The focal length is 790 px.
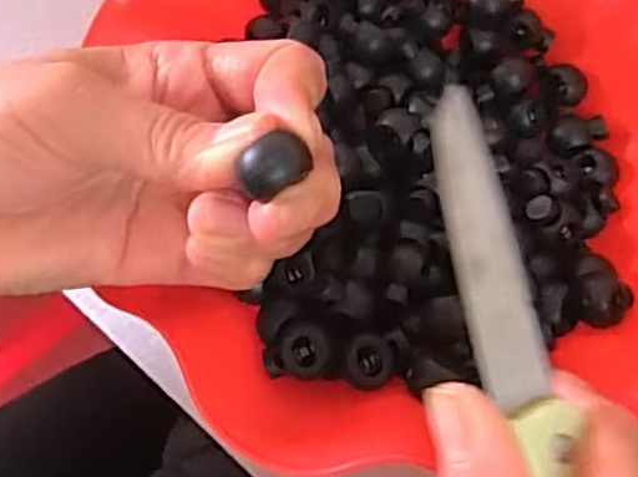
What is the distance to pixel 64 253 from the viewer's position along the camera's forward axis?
0.219m

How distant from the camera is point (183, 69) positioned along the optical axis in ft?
0.715

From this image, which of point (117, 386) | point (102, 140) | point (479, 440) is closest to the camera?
point (479, 440)

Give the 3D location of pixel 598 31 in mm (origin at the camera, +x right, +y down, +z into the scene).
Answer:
(109, -81, 305)

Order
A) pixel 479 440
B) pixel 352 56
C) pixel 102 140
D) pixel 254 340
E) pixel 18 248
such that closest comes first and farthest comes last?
pixel 479 440 → pixel 102 140 → pixel 18 248 → pixel 254 340 → pixel 352 56

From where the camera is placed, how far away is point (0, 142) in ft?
0.634

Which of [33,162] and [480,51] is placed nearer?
[33,162]

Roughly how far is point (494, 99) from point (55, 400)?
1.199ft

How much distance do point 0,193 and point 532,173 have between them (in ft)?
0.596

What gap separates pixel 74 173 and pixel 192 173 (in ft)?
0.107

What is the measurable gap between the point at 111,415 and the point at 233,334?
1.069 feet

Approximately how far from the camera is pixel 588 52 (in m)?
0.310

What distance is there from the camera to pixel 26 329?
3.143 ft

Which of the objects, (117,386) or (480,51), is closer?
(480,51)

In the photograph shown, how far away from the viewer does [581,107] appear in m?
0.310

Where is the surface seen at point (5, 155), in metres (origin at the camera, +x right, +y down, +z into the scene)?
(-0.078, -0.021, 0.194)

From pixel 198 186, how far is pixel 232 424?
77 mm

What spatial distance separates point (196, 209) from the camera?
192 mm

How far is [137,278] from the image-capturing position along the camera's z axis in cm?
22.7

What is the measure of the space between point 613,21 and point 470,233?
0.166 m

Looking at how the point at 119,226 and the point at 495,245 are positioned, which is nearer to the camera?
the point at 495,245

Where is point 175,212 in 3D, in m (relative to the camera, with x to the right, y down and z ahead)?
(-0.041, -0.008, 0.225)

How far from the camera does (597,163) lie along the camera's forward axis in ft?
0.988
